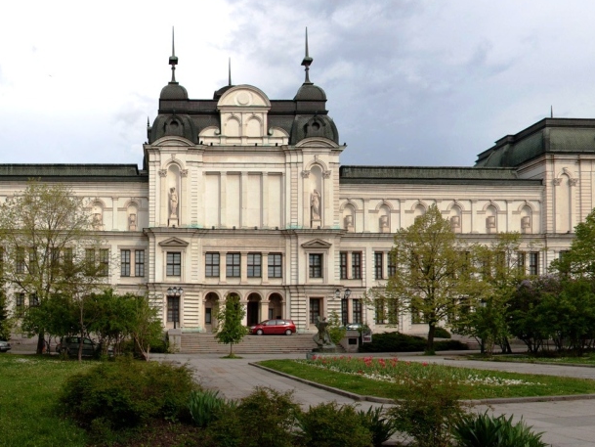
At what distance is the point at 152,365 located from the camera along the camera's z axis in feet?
48.6

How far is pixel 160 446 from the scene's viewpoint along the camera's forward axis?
38.1 feet

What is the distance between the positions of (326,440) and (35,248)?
3656 cm

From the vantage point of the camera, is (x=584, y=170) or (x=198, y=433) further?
(x=584, y=170)

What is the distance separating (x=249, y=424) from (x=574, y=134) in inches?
2500

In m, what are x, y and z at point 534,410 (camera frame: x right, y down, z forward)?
(6.06, 4.79, 17.33)

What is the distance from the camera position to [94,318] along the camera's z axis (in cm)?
3508

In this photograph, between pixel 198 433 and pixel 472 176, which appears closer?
pixel 198 433

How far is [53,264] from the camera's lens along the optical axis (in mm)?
39806

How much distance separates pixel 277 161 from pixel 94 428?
50.1 metres

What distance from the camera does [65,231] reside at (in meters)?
43.3

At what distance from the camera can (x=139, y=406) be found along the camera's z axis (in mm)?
12577

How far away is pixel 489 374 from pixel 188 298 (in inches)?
1468

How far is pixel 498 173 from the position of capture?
69136mm

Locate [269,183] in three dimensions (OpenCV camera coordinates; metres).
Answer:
(-2.71, -3.78, 61.54)

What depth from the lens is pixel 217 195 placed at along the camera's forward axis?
61105 mm

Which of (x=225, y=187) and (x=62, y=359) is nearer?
(x=62, y=359)

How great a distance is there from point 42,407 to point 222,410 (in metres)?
5.24

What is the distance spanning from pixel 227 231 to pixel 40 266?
2169 cm

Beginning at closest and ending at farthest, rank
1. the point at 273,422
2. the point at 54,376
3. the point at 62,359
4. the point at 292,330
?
1. the point at 273,422
2. the point at 54,376
3. the point at 62,359
4. the point at 292,330

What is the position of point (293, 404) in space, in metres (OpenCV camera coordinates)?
(-0.07, 2.98, 10.80)

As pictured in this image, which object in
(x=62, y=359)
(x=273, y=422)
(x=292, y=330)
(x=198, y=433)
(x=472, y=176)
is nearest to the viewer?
(x=273, y=422)

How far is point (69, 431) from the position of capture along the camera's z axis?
12518 mm
